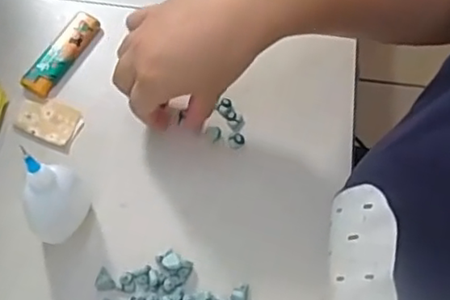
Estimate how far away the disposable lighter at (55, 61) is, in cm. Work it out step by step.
Edge pixels: (94, 17), (28, 94)
Actual span ~ 8.2 cm
Apparent span = sqrt((94 - 28)**2 + (94 - 17)**2) = 101 px
Focal length ~ 610 px
Distance from the camera = focal length * actual span / apparent span = 610 * 8.2 / 101 = 49.5 cm
